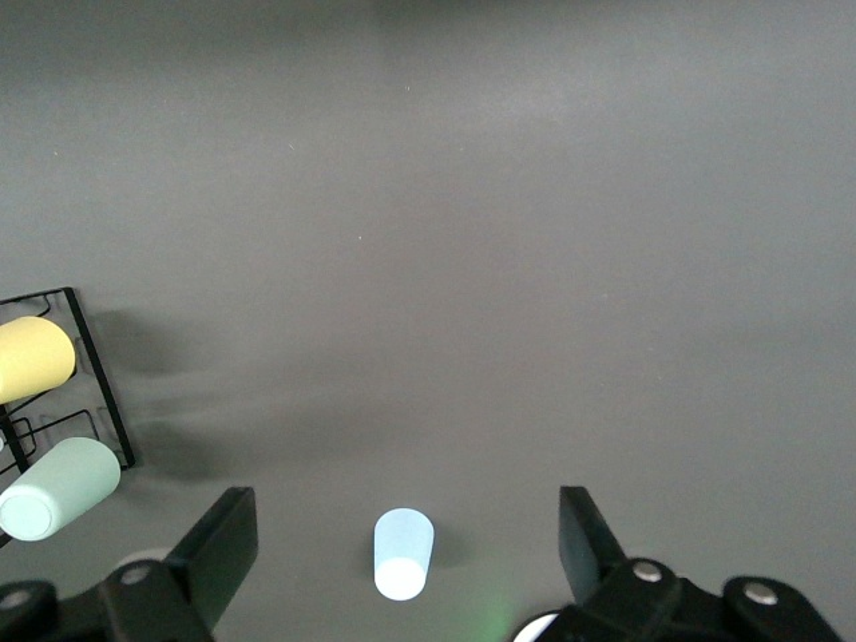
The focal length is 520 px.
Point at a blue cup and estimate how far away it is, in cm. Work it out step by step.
Location: (403, 554)
Endpoints: (403, 508), (403, 601)
Apparent span = 601 - 508 = 93 px
Physical span ≈ 10.6 cm
Distance from the camera = focal length · physical span / apparent span = 520 · 10.6 / 93 = 59.3 cm
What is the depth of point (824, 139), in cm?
54.3
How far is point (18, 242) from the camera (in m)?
0.563
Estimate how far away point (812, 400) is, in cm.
62.2
